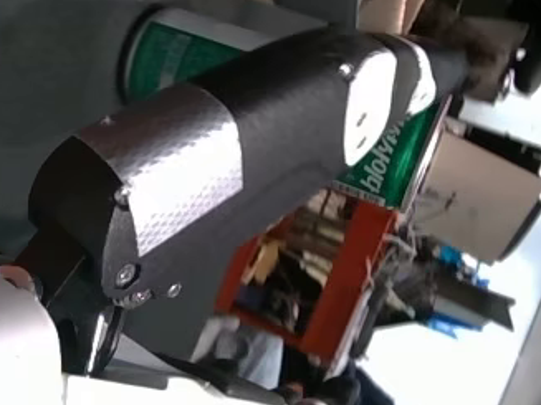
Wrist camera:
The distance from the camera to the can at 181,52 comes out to 0.27 meters.
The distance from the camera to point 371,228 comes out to 1.76 meters.
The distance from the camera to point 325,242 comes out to 1.87 meters.
